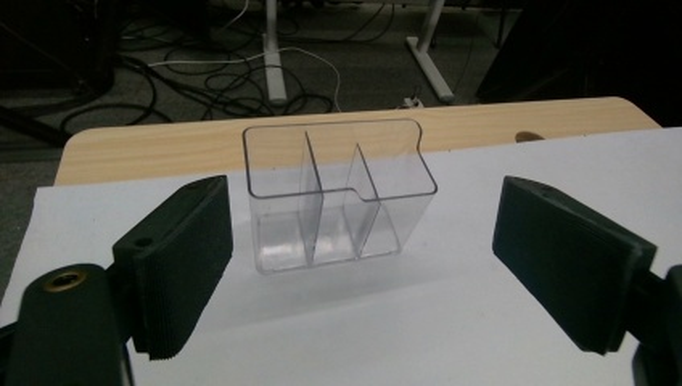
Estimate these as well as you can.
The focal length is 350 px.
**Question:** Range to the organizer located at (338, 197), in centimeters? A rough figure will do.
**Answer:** 21 centimeters.

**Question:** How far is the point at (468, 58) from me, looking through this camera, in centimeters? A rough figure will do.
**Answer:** 176 centimeters.

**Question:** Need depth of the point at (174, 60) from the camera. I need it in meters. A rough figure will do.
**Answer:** 1.40 meters.

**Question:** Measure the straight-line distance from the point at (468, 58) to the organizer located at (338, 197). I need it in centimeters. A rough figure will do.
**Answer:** 181 centimeters.

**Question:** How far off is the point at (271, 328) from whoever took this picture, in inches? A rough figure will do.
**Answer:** 10 inches.

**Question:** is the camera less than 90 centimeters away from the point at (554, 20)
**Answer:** No.

